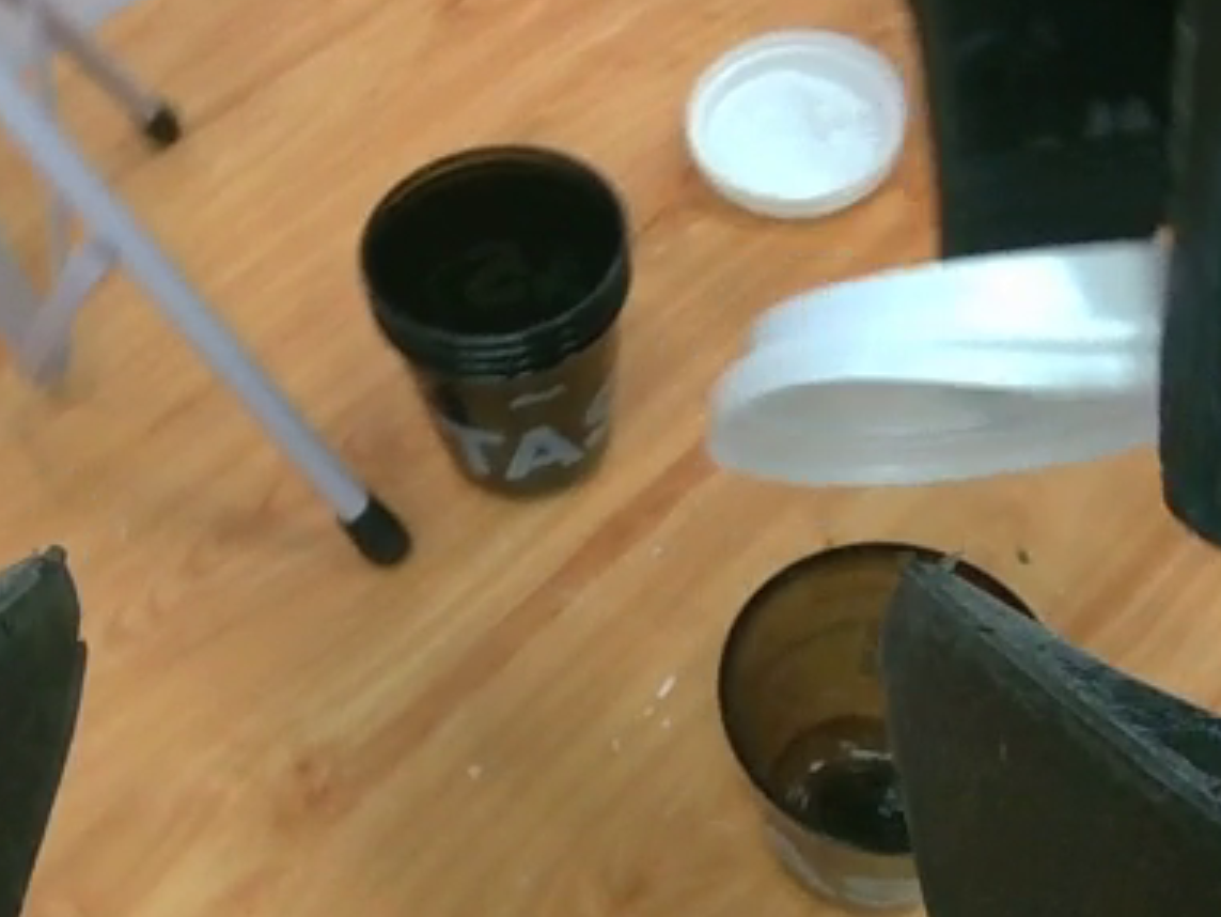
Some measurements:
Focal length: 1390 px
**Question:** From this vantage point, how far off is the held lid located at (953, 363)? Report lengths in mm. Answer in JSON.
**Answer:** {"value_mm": 179}

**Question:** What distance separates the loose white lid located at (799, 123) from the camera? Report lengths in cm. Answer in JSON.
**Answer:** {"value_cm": 60.9}

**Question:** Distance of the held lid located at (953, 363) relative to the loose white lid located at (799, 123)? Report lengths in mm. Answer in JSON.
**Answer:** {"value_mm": 454}

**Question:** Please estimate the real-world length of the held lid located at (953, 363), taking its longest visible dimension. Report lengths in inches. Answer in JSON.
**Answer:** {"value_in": 2.4}

